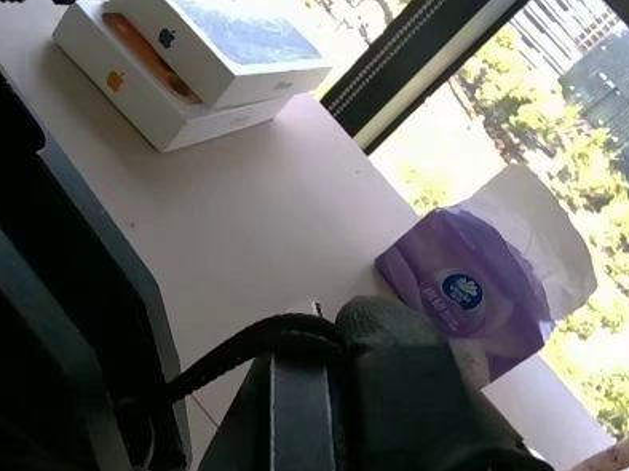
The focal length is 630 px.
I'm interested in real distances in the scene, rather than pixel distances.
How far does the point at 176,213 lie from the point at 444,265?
204 mm

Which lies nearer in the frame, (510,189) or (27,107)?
(27,107)

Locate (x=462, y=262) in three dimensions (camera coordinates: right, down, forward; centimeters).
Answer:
(10.4, 2.0, 45.4)

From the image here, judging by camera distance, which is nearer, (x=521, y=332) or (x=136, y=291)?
(x=136, y=291)

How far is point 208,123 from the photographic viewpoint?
0.391 m

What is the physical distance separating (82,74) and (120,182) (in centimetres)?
8.3

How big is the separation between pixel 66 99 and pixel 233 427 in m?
0.321

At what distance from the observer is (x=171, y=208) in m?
0.350

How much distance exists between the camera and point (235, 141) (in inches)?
18.36

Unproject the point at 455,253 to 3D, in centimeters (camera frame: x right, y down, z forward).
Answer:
(10.0, 1.3, 45.6)

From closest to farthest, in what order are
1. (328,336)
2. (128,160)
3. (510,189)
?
(328,336) → (128,160) → (510,189)

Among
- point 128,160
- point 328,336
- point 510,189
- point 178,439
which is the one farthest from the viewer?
point 510,189

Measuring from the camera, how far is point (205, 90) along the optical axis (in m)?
0.366

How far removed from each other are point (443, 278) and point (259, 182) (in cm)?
14.8

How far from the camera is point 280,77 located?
44.2cm

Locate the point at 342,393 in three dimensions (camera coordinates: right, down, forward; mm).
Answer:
(3, 18, 69)

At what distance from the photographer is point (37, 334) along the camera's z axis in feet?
0.223

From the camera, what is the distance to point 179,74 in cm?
36.8

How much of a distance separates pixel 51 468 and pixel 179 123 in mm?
301

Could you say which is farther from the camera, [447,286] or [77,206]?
[447,286]

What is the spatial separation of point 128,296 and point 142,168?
27.2cm

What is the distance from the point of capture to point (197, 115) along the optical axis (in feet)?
1.193

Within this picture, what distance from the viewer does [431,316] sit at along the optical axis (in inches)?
18.12
